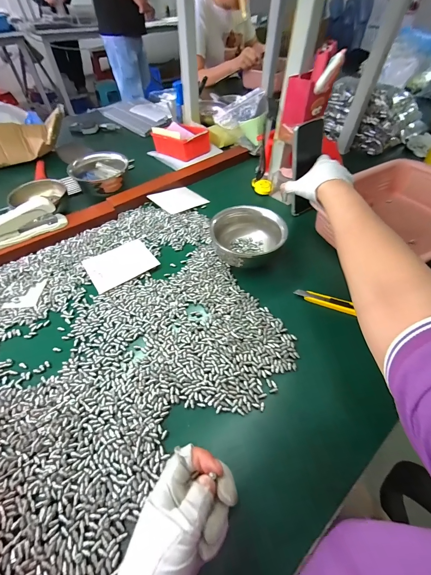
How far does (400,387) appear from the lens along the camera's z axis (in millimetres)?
217

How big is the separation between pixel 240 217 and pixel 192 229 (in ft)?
0.387

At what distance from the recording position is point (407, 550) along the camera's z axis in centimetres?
17.4

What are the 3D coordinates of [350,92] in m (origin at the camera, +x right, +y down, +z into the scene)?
(0.349, -0.505, 0.646)

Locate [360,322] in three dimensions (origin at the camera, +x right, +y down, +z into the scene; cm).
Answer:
(16.9, 4.1, 29.2)

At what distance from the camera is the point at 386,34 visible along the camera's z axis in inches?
20.77

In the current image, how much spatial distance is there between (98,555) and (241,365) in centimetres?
22.4

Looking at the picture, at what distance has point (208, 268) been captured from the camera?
439mm

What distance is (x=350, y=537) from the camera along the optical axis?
216 mm

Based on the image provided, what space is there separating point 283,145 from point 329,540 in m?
0.612

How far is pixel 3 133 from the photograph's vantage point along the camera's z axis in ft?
2.078

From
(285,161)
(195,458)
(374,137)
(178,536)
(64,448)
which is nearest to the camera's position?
(178,536)

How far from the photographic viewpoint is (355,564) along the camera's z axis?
19.5 centimetres

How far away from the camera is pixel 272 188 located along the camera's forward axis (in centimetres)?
57.6

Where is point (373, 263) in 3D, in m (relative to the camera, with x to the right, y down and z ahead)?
(0.178, -0.027, 0.281)

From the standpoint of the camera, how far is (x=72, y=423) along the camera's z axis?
0.952ft

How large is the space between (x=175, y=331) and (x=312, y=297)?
8.79 inches

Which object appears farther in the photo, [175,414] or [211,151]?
[211,151]

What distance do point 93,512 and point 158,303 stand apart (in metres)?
0.246

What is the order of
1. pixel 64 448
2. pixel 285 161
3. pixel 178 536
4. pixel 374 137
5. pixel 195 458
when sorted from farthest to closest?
pixel 374 137 → pixel 285 161 → pixel 64 448 → pixel 195 458 → pixel 178 536

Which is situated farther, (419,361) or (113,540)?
(113,540)

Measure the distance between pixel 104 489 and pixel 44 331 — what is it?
231 mm
